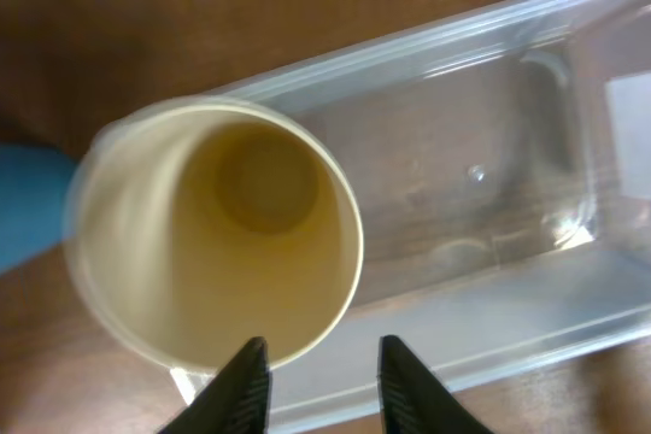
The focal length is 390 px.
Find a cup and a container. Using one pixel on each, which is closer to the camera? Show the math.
Cup: pixel (164, 276), depth: about 15.1 cm
Container: pixel (532, 269), depth: about 30.3 cm
Depths: 15.1 < 30.3
Closer to the camera: cup
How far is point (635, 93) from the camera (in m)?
0.237
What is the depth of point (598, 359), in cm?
33.1
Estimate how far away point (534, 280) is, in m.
0.289
